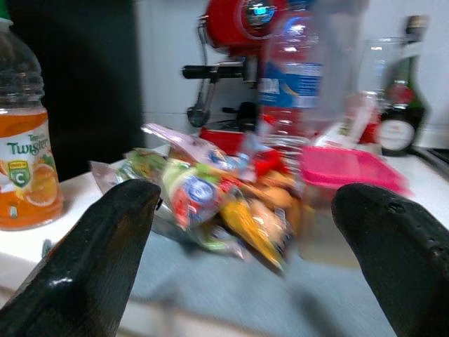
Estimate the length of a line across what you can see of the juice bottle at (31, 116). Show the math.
Physical size ≈ 15.1 cm
Endpoints: (31, 50), (31, 227)
Apparent size = 227 - 50 = 177 px
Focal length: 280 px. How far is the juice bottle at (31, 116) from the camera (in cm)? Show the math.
Depth = focal length × physical size / apparent size = 280 × 15.1 / 177 = 23.9 cm
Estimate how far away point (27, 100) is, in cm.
23.3
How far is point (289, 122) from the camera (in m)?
0.306
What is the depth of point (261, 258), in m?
0.201
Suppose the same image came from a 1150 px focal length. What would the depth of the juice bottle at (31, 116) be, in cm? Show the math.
Depth = focal length × physical size / apparent size = 1150 × 15.1 / 177 = 98.1 cm
